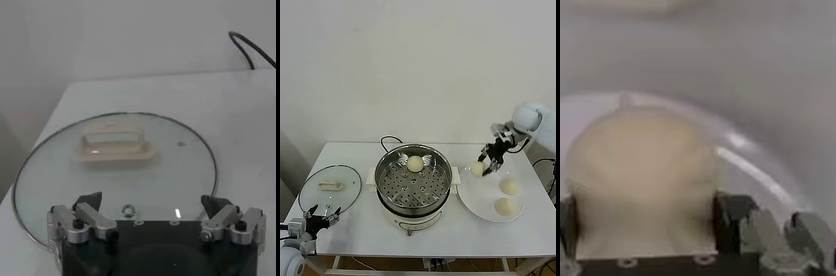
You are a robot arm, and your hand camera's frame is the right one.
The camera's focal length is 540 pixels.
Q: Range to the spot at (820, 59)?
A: 45.1 cm
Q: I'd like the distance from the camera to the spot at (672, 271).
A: 16.3 cm
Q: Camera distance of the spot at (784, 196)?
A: 41.5 cm
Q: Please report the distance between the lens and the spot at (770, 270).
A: 15.9 cm
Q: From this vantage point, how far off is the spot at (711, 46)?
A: 43.2 cm
